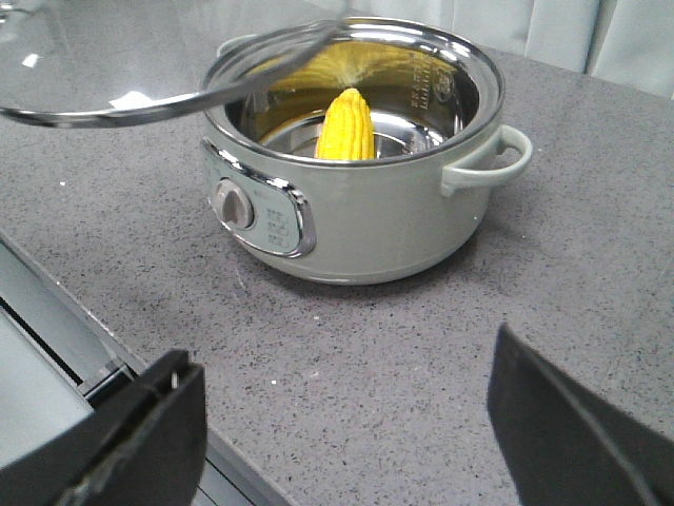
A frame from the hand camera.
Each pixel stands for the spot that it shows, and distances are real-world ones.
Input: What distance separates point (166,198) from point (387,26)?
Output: 27.1 centimetres
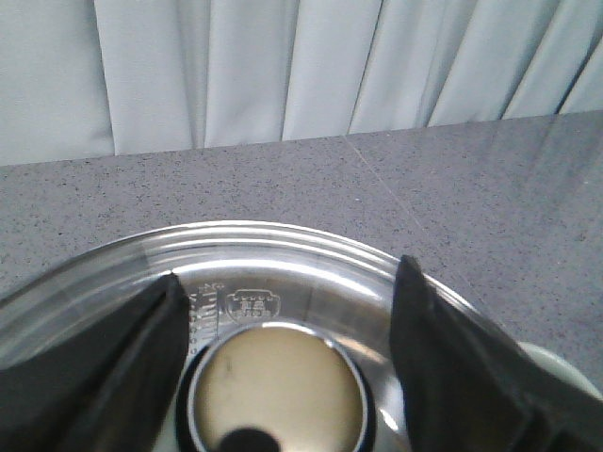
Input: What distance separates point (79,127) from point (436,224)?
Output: 36.9 centimetres
